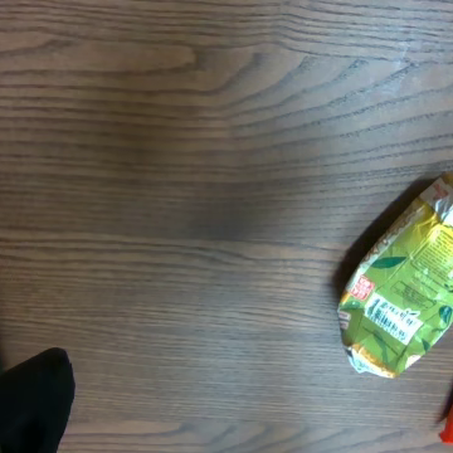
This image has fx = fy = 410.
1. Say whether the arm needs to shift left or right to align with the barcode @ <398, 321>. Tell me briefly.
Right, as far as I can tell.
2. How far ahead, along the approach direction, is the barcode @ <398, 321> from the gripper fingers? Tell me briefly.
138 millimetres ahead.
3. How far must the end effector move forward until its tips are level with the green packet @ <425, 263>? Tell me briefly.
Close to 139 millimetres.
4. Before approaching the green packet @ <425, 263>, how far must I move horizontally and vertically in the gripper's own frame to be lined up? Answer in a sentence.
It's 86 millimetres right and 54 millimetres down in the gripper's frame.
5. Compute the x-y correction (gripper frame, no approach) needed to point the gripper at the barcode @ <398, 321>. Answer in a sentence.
It's 75 millimetres right and 97 millimetres down in the gripper's frame.
